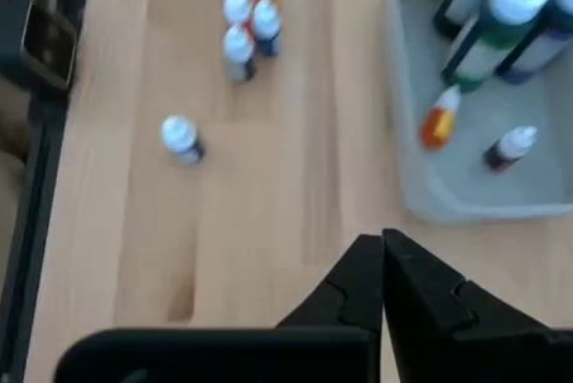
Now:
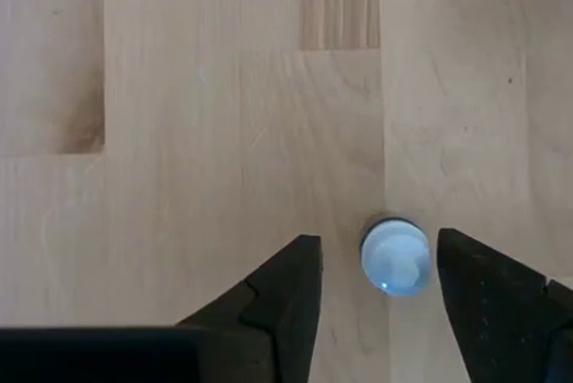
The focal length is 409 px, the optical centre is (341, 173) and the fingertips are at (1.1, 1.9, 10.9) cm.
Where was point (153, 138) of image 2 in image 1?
[221, 313]
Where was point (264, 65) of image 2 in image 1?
[285, 275]
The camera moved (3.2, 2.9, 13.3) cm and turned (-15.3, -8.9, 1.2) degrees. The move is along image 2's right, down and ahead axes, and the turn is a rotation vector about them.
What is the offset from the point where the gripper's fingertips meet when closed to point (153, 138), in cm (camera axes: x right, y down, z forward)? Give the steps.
Match in image 1: (221, 313)
Lens distortion: small
With the camera's turn undone = (221, 313) rotated by (15.3, 8.9, -1.2) degrees = (294, 198)
Disparity in x = 294 − 153 = 141 px
Pixels from centre = 294 − 341 = -47 px
Depth = (focal length × move right − pixels from centre × move ahead) / disparity = (409 × 3.2 − (-47) × 13.3) / 141 = (1308.8 − (-625.1)) / 141 = 1933.9 / 141 = 13.7 cm
Right of the camera = (x − centre x) × depth / focal length = (153 − 341) × 13.7 / 409 = -6.3 cm
Down from the camera = (y − centre y) × depth / focal length = (138 − 173) × 13.7 / 409 = -1.2 cm
Offset = (right, down, depth) − fingertips = (-6.3, -1.2, 13.7) − (1.1, 1.9, 10.9) = (-7.4, -3.1, 2.8) cm
Between the fingers? no
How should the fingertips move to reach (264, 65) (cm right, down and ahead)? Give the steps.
Match in image 1: (285, 275)
Lens distortion: small
With the camera's turn undone = (285, 275) rotated by (15.3, 8.9, -1.2) degrees = (351, 164)
Disparity in y = 164 − 65 = 99 px
Pixels from centre = 164 − 173 = -9 px
Depth = (focal length × move down − pixels from centre × move ahead) / disparity = (409 × 2.9 − (-9) × 13.3) / 99 = (1186.1 − (-119.7)) / 99 = 1305.8 / 99 = 13.2 cm
Right of the camera = (x − centre x) × depth / focal length = (264 − 341) × 13.2 / 409 = -2.5 cm
Down from the camera = (y − centre y) × depth / focal length = (65 − 173) × 13.2 / 409 = -3.5 cm
Offset = (right, down, depth) − fingertips = (-2.5, -3.5, 13.2) − (1.1, 1.9, 10.9) = (-3.6, -5.4, 2.3) cm
Between the fingers? no
